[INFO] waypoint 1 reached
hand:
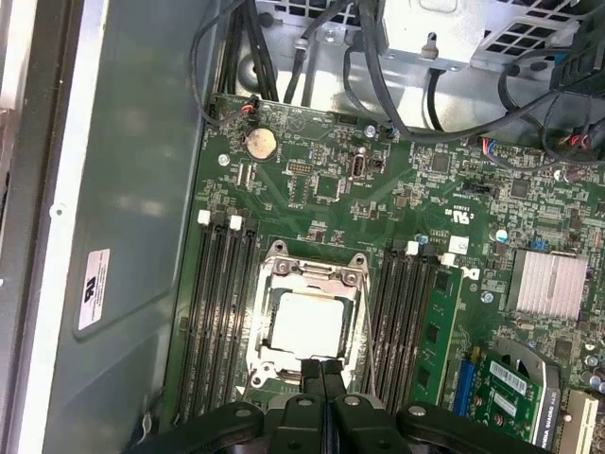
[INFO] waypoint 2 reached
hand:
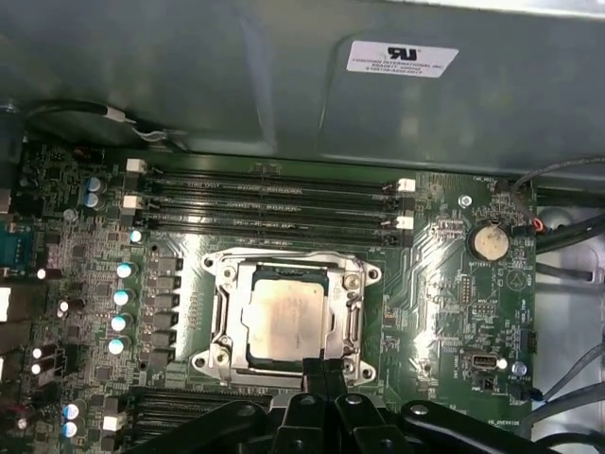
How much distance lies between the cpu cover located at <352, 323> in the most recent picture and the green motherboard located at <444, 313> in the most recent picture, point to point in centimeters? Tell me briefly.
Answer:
About 5.5 centimetres.
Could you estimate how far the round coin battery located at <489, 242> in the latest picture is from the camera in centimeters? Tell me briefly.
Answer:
Maybe 21.2 centimetres.
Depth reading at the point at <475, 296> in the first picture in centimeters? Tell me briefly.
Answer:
Its depth is about 25.9 centimetres.
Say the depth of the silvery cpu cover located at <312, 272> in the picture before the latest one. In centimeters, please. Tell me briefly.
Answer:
Its depth is about 25.1 centimetres.
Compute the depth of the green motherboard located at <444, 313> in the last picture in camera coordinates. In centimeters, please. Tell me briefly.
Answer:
Depth: 21.4 centimetres.
